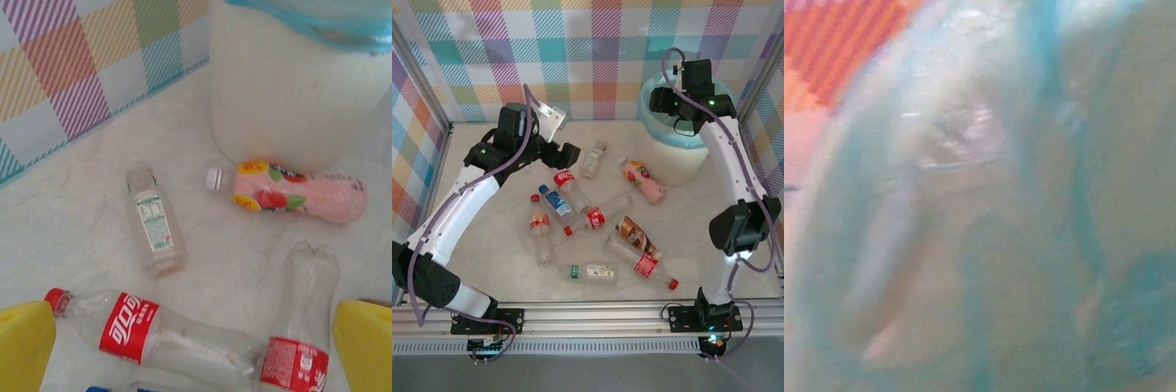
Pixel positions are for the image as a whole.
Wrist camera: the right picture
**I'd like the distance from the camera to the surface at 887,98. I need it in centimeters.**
16.3

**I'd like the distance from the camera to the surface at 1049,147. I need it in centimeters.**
19.2

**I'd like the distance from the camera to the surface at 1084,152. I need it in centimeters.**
20.9

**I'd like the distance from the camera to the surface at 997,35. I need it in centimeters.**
16.8

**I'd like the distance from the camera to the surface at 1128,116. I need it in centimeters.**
22.5

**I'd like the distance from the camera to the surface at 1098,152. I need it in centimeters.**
22.0

